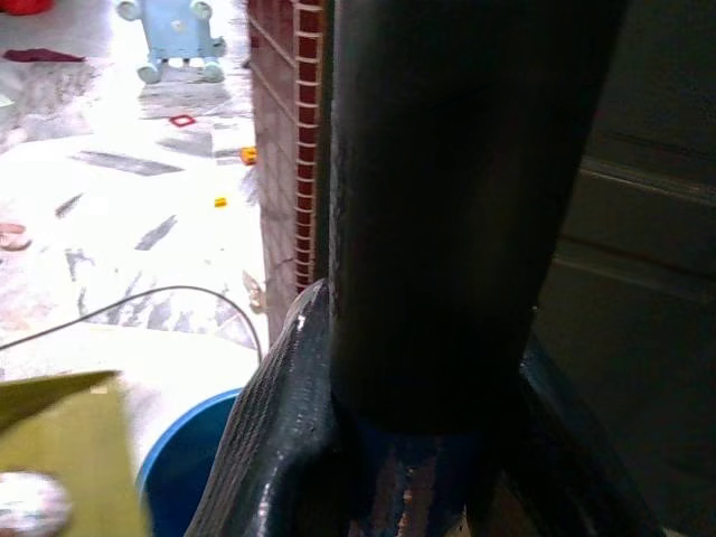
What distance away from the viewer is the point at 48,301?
995 mm

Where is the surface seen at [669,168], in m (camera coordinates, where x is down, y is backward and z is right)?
(-0.084, -0.391, 0.266)

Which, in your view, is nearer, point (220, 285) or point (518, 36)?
point (518, 36)

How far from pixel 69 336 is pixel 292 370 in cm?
106.6

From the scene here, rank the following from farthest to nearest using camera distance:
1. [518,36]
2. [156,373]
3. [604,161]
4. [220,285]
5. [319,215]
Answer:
[220,285] → [156,373] → [319,215] → [604,161] → [518,36]

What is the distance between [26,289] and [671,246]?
119.2 cm

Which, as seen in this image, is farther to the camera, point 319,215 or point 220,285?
point 220,285

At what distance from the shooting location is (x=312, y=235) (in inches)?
19.61

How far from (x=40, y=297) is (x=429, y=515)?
1.18m

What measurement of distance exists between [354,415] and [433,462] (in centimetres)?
1.3

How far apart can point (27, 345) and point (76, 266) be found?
0.22 metres

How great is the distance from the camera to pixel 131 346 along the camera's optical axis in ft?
3.07

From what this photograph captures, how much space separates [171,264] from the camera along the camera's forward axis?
3.609 ft

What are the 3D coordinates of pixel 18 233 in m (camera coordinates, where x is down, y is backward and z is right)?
(-0.080, -1.119, -0.842)

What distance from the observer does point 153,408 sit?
2.786 feet

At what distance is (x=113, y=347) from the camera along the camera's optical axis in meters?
0.93

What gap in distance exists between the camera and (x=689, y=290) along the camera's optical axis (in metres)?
0.46

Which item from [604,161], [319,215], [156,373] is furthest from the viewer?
[156,373]

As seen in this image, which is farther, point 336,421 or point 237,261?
point 237,261

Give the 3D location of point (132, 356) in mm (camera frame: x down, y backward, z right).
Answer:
(183, -920, -460)

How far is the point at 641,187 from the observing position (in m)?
0.41

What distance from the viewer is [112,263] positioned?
108.7 centimetres

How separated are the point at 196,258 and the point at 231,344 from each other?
277 mm
